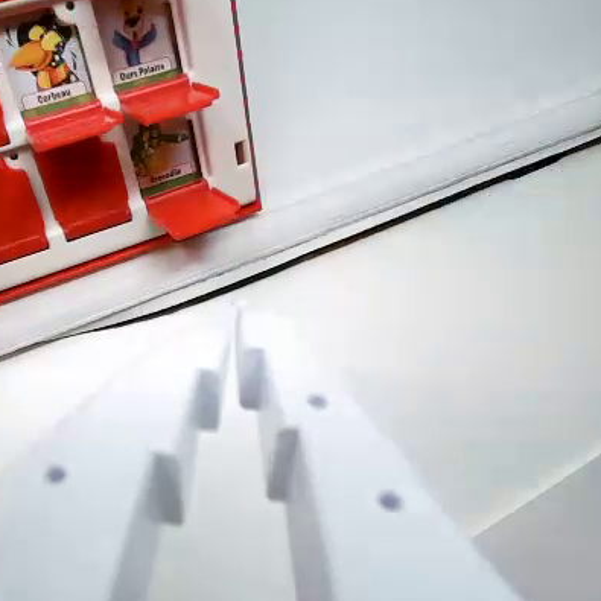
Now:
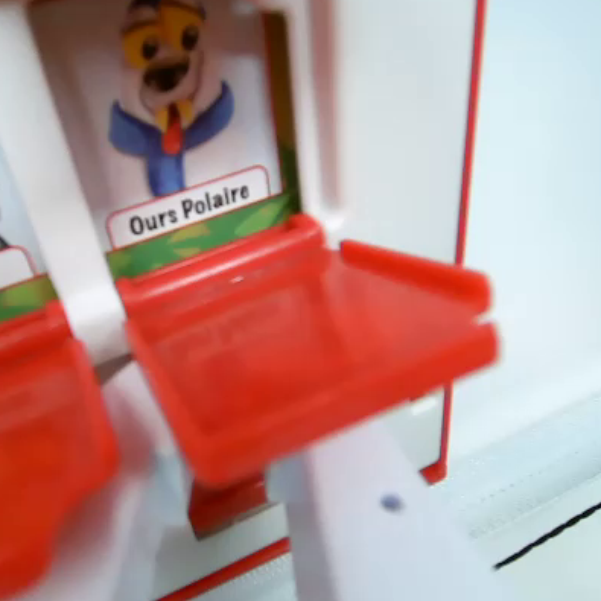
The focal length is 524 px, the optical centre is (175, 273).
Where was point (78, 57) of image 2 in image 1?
[104, 14]
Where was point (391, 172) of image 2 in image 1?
[210, 58]
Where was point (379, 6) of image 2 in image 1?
[198, 0]
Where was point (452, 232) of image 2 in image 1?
[238, 84]
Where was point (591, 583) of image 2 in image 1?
[343, 282]
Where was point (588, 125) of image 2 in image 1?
[324, 53]
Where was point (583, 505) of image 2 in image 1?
[336, 242]
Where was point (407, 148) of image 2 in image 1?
[215, 49]
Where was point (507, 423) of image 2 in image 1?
[296, 198]
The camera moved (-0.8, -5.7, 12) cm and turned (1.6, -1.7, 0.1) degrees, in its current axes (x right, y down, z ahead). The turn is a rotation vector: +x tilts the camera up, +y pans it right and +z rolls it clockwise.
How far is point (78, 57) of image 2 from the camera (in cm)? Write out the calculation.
Same point in image 1: (104, 14)
Lens distortion: small
Corrected for the turn = (104, 14) rotated by (-1.6, 1.7, -0.1) degrees = (120, 33)
Parallax in x = 120 − 78 = 42 px
Pixels from centre = 120 − 175 = -55 px
Depth = (focal length × move right − pixels from centre × move ahead) ÷ parallax = (524 × (-0.8) − (-55) × 12) ÷ 42 = (-419.2 − (-660)) ÷ 42 = 240.8 ÷ 42 = 5.7 cm
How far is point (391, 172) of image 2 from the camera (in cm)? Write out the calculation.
Same point in image 1: (210, 58)
Lens distortion: small
Corrected for the turn = (210, 58) rotated by (-1.6, 1.7, -0.1) degrees = (225, 74)
Parallax in x = 225 − 391 = -166 px
Pixels from centre = 225 − 175 = 50 px
Depth = (focal length × move right − pixels from centre × move ahead) ÷ parallax = (524 × (-0.8) − 50 × 12) ÷ (-166) = (-419.2 − 600) ÷ (-166) = -1019.2 ÷ (-166) = 6.1 cm
